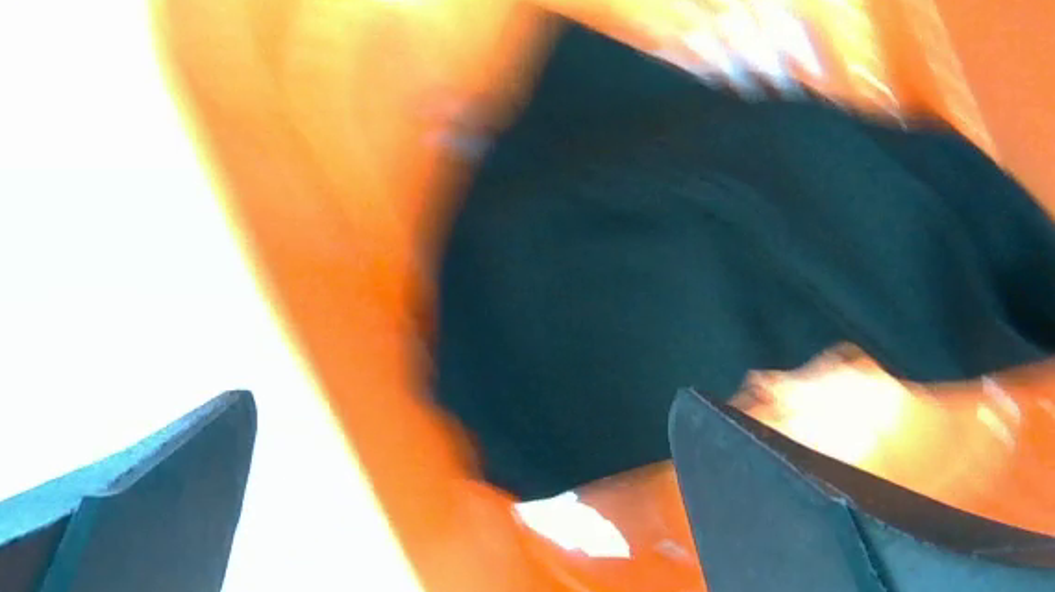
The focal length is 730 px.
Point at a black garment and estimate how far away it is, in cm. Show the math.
Pixel: (661, 235)
Edge pixels: (439, 293), (973, 146)
Apparent size = √((973 − 439)² + (293 − 146)²) = 554 px
True size ≈ 24.9 cm
Distance from the camera = focal length × true size / apparent size = 730 × 24.9 / 554 = 32.8 cm
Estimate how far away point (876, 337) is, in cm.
33.5
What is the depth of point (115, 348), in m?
0.42
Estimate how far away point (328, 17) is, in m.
0.32
